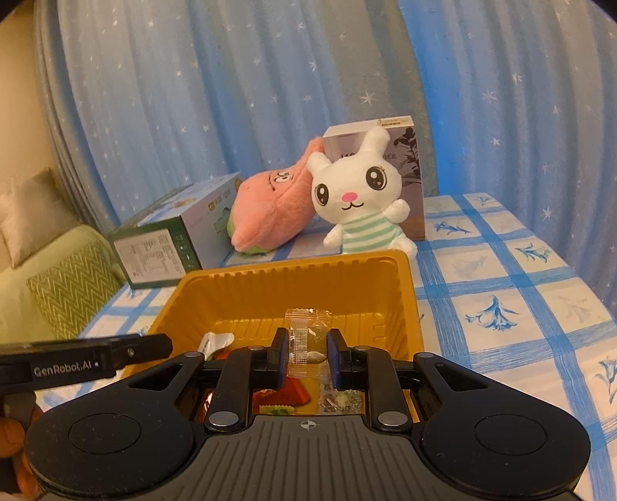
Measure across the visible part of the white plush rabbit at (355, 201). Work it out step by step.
Physical size ~ 11.6 cm
Edges: (316, 212), (401, 190)
Size in pixels = sqrt((401 - 316)**2 + (212 - 190)**2) = 88 px
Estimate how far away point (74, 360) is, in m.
0.104
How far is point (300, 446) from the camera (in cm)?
4.9
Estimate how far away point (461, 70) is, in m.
0.431
